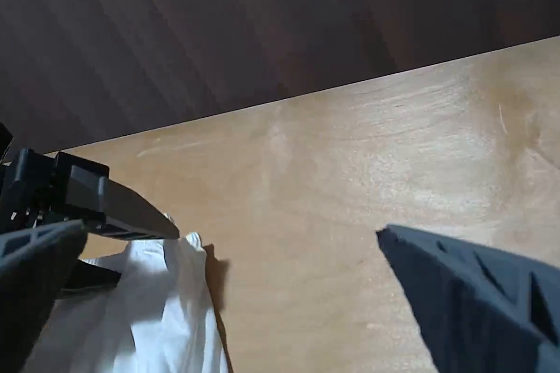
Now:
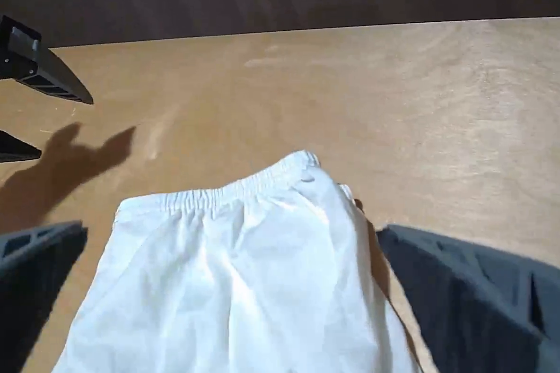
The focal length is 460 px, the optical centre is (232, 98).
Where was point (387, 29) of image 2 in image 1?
[227, 114]
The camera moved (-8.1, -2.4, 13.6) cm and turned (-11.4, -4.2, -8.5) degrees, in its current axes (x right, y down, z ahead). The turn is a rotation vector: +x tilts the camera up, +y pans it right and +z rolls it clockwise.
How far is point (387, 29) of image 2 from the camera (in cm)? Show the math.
Same point in image 1: (227, 114)
Lens distortion: small
Corrected for the turn = (227, 114) rotated by (11.4, 4.2, 8.5) degrees = (265, 24)
Disparity in x = 265 - 387 = -122 px
Pixels from centre = 265 - 232 = 33 px
Depth = (focal length * move right - pixels from centre * move ahead) / disparity = (460 * (-8.1) - 33 * 13.6) / (-122) = (-3726 - 448.8) / (-122) = -4174.8 / (-122) = 34.2 cm
